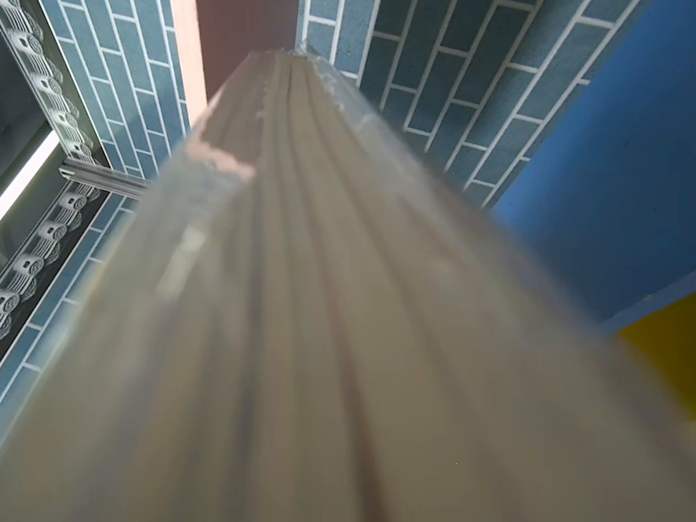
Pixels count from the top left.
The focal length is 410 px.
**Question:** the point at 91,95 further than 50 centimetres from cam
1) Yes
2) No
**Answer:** 1

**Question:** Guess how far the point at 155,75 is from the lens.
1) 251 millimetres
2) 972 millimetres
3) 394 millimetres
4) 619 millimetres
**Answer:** 4

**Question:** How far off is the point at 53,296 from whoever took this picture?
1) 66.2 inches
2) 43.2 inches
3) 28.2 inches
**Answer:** 3

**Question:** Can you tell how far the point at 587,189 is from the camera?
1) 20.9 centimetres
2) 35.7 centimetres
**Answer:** 2

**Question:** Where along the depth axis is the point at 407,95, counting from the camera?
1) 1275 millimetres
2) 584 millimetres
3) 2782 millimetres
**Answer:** 2

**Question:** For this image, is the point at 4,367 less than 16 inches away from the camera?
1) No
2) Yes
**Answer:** 1

